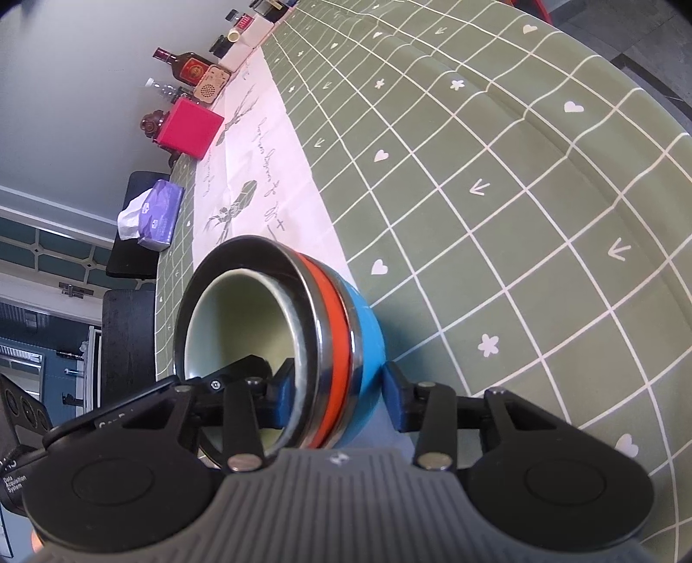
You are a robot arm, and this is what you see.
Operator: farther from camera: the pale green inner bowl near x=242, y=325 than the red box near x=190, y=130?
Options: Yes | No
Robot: No
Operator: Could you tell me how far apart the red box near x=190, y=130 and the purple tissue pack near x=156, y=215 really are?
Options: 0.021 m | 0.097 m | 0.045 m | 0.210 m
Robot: 0.210 m
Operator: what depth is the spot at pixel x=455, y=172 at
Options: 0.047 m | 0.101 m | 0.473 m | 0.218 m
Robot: 0.218 m
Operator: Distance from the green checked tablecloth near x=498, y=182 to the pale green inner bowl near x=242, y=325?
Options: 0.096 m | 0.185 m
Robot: 0.185 m
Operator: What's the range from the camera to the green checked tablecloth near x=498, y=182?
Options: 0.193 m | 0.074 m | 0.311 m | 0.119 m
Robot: 0.193 m
